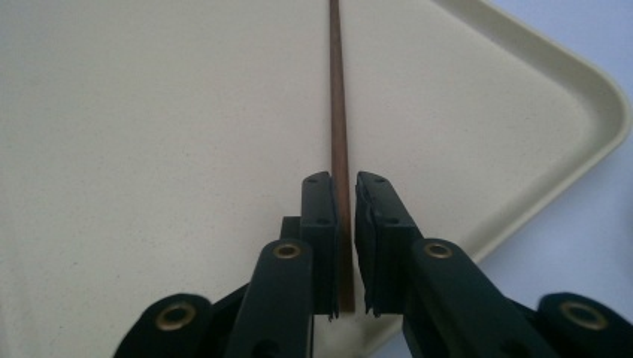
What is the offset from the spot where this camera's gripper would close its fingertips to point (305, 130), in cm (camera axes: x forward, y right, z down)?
(3.9, -1.4, -2.9)

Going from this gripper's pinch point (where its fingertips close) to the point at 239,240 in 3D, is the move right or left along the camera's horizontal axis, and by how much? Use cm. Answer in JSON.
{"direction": "left", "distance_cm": 3.9}

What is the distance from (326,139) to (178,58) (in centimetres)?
9.9

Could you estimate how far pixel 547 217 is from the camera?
0.424 feet

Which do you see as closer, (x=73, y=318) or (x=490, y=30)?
(x=73, y=318)

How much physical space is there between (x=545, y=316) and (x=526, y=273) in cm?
7.6

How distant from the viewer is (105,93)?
169 millimetres

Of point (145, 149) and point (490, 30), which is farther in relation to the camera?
point (490, 30)

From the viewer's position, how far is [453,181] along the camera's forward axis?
13.6cm

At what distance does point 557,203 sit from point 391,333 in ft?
0.300

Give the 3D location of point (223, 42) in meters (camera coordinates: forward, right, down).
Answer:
(0.184, -0.053, -0.078)

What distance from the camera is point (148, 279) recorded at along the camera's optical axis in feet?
0.399

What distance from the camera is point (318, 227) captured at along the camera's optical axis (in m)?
0.075

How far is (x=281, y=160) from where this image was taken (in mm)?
145

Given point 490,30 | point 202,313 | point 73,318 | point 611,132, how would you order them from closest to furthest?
point 202,313
point 73,318
point 611,132
point 490,30

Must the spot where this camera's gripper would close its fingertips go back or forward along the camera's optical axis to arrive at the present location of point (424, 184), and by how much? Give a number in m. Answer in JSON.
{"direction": "forward", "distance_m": 0.023}

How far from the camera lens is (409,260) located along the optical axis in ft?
0.225

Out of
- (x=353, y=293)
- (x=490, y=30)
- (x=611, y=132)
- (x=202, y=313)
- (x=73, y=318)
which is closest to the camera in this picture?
(x=202, y=313)

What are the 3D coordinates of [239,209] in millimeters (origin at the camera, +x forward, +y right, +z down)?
(134, -31, 13)

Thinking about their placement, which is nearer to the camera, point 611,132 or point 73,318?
point 73,318

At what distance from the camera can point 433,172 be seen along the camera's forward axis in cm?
13.8

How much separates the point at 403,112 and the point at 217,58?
0.105m

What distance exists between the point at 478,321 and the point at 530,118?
0.134 metres

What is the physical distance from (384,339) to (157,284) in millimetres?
84

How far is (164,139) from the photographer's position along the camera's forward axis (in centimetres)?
15.2

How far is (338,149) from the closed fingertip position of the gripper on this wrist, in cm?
3.4

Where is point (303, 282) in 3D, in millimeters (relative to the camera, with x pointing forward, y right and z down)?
(60, -2, 19)
